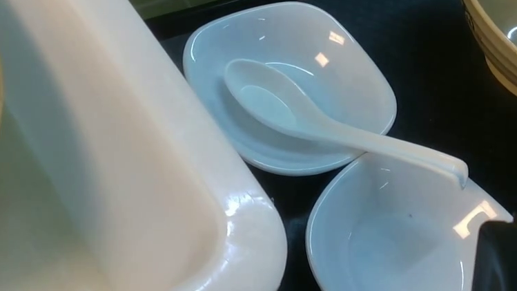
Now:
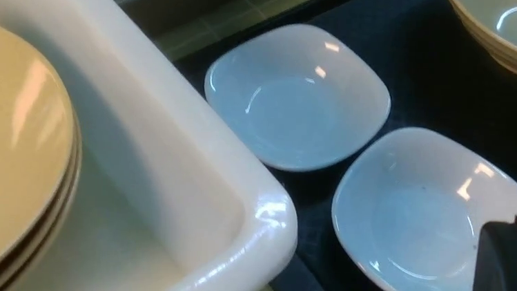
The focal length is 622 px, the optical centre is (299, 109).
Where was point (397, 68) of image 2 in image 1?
[392, 71]
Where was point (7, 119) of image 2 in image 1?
out of view
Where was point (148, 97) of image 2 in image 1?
[105, 56]
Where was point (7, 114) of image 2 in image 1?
out of view
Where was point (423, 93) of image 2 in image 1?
[418, 104]
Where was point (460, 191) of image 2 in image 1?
[458, 228]
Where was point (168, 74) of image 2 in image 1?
[137, 29]
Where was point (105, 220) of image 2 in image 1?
[19, 207]
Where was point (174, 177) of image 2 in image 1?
[124, 169]
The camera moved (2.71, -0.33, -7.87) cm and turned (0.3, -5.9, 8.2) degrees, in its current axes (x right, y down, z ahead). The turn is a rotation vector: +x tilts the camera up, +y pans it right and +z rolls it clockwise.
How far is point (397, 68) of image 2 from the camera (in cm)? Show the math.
Match in image 1: (392, 71)
Lens distortion: small
Without the rotation = (392, 71) rotated by (-0.3, 5.9, -8.2) degrees = (452, 56)
Shift in x = 452 - 397 = 55 px
Pixels from centre = 452 - 299 = 153 px
Depth = (focal length · move right - pixels from centre · move ahead) / shift = (622 · 2.71 - 153 · (-7.87)) / 55 = (1685.62 - (-1204.11)) / 55 = 2889.73 / 55 = 52.5 cm
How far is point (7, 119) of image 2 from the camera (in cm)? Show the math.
Match in image 1: out of view, so can't triangulate
Depth ≈ 37.9 cm
